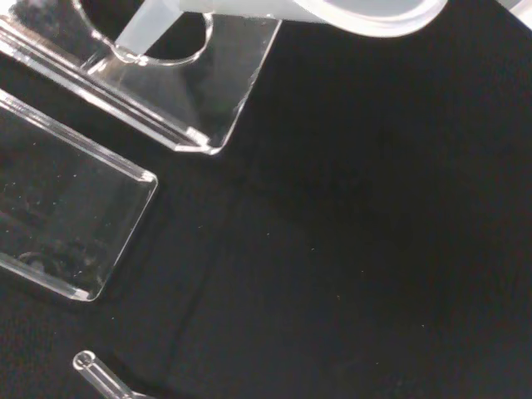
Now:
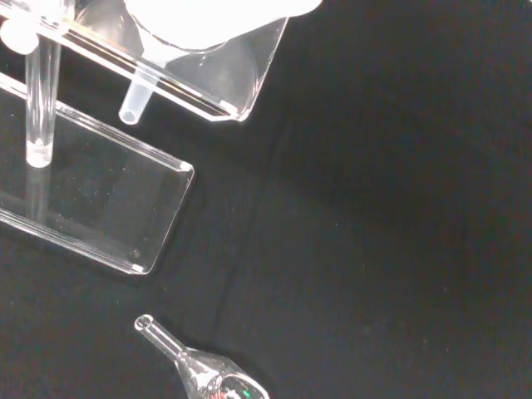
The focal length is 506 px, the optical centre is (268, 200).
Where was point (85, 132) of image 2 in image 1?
[32, 129]
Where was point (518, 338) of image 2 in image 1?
[493, 382]
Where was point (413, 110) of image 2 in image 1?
[401, 128]
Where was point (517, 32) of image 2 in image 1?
[510, 52]
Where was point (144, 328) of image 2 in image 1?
[84, 368]
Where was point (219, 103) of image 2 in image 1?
[185, 131]
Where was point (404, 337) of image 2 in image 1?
[376, 380]
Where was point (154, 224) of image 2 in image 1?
[105, 242]
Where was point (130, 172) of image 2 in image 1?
[83, 180]
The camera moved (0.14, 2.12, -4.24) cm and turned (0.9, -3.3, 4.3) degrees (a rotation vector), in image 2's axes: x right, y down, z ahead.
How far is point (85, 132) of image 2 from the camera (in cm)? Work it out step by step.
Match in image 1: (32, 129)
Lens distortion: small
With the camera's turn undone = (32, 129) rotated by (-0.9, 3.3, -4.3) degrees = (63, 155)
Shift in y = 155 - 132 = 23 px
Pixels from centre = 155 - 200 = -45 px
Depth = (focal length * move down - pixels from centre * move ahead) / shift = (506 * 2.12 - (-45) * (-4.24)) / 23 = (1072.72 - 190.8) / 23 = 881.92 / 23 = 38.3 cm
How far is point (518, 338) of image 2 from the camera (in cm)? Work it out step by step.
Match in image 1: (493, 382)
Lens distortion: small
With the camera's turn undone = (493, 382) rotated by (-0.9, 3.3, -4.3) degrees = (544, 377)
Shift in y = 377 - 338 = 39 px
Pixels from centre = 377 - 200 = 177 px
Depth = (focal length * move down - pixels from centre * move ahead) / shift = (506 * 2.12 - 177 * (-4.24)) / 39 = (1072.72 - (-750.48)) / 39 = 1823.2 / 39 = 46.7 cm
